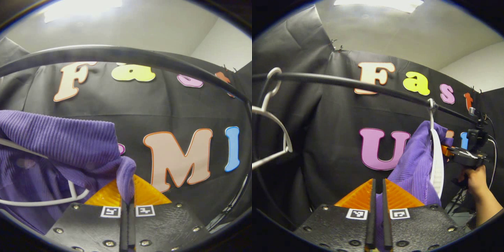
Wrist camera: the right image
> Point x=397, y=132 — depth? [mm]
625 mm
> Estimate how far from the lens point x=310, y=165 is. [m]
0.483 m
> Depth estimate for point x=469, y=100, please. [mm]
838 mm
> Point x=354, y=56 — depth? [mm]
703 mm
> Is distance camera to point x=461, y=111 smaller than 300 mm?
no
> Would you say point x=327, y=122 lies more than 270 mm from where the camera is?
yes
